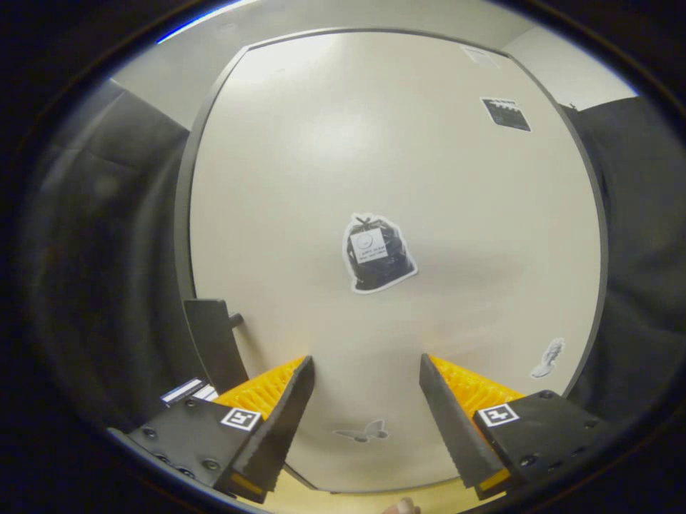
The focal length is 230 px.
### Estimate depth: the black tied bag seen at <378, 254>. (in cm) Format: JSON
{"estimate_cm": 13.7}

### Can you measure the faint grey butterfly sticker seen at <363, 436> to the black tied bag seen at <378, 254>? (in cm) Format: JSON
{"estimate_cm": 17.4}

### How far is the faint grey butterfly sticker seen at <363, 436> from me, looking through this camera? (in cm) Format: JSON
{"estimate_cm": 13.9}

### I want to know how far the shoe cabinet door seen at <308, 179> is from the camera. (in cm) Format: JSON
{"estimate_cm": 14.3}

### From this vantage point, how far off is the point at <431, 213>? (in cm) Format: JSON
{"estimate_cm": 13.2}

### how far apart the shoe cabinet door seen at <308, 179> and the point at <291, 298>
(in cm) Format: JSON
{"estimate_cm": 8.7}

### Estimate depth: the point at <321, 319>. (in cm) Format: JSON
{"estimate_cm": 14.2}

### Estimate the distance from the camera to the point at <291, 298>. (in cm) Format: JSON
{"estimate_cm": 14.4}

